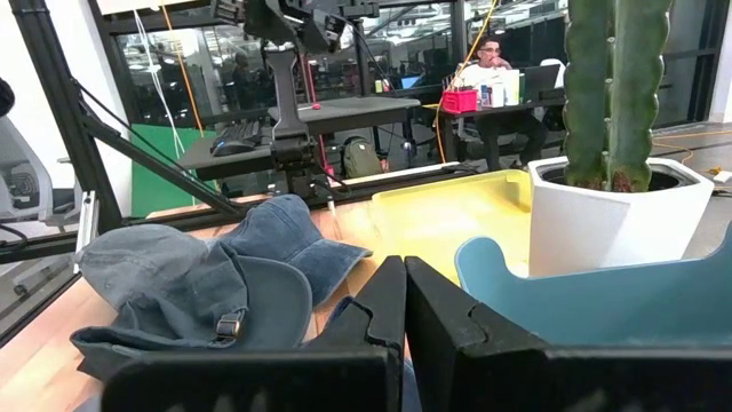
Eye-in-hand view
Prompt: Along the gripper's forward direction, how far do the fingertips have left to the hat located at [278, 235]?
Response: 339 millimetres

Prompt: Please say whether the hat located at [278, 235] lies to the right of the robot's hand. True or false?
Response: False

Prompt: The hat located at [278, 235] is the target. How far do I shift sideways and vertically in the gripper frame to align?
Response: 133 millimetres to the left, 145 millimetres down

